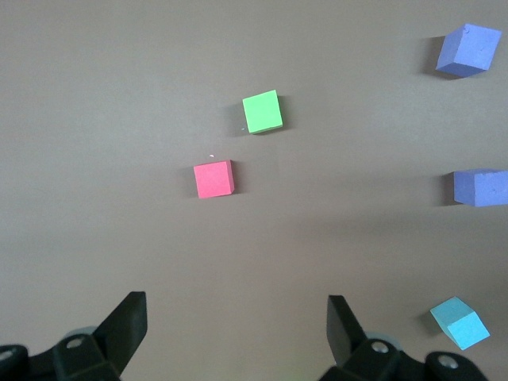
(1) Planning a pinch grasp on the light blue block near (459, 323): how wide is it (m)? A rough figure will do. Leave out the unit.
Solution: 0.07
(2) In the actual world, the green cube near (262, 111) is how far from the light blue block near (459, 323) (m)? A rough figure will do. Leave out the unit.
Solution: 0.54
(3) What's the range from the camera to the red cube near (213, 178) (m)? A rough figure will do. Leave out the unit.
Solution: 0.57
